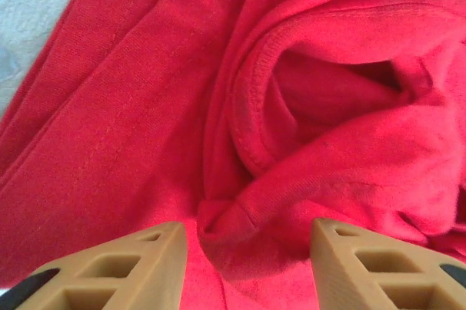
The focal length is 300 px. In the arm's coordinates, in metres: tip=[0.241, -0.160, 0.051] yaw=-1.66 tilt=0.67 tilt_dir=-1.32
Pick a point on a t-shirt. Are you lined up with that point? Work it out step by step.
T-shirt: at (270, 95)
Going straight down, the gripper lands at: (245, 233)
Error right in the image ≈ 0.017 m
Error up in the image ≈ 0.041 m
Image right, in the arm's axes = (cos(yaw), sin(yaw)) = (cos(-1.66), sin(-1.66)) = (-0.089, -0.996)
Image up, in the arm's axes = (-sin(yaw), cos(yaw)) = (0.996, -0.089)
Move = error right × image right + error up × image up = 0.017 × (-0.089, -0.996) + 0.041 × (0.996, -0.089) = (0.039, -0.021) m
Goal = tip + move = (0.241, -0.160) + (0.039, -0.021) = (0.280, -0.181) m
Distance to move = √(0.039² + (-0.021)²) = 0.044 m
Lined up (within 0.02 m)? 0.044 ≥ 0.02, so no
